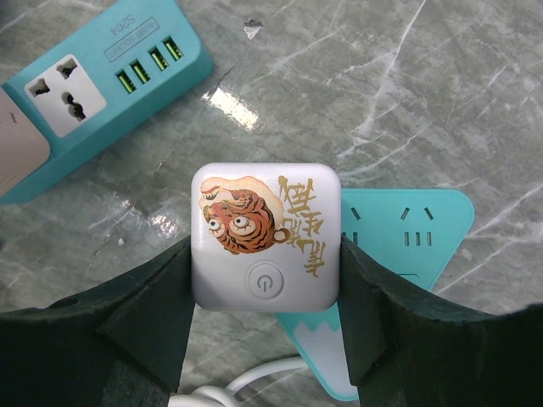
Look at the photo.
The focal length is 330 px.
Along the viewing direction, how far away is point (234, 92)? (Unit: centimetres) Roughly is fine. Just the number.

21

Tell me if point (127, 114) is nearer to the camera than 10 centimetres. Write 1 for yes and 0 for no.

0

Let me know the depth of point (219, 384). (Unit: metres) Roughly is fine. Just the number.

0.23

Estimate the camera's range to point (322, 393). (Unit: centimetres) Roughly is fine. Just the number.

23

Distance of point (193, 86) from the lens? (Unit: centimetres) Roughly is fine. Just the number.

21

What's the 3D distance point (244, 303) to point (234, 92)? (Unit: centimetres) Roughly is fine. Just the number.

14

